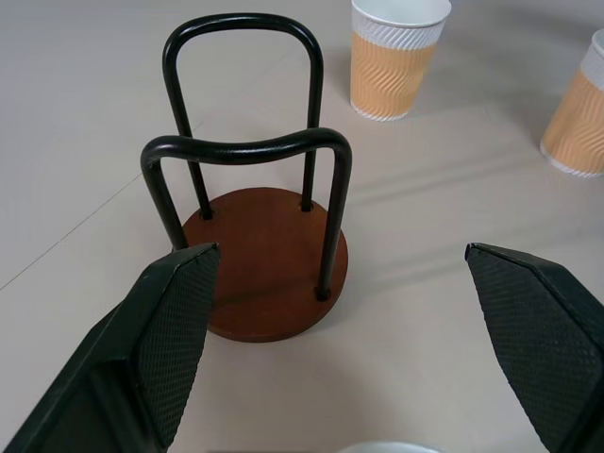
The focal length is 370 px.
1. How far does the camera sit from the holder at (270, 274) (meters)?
0.215 m
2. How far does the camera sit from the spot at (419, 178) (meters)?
0.277 m
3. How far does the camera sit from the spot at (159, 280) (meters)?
0.074 m
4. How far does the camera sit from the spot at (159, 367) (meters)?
0.066 m
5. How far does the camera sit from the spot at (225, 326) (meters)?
0.196 m
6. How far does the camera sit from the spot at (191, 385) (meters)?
0.080 m
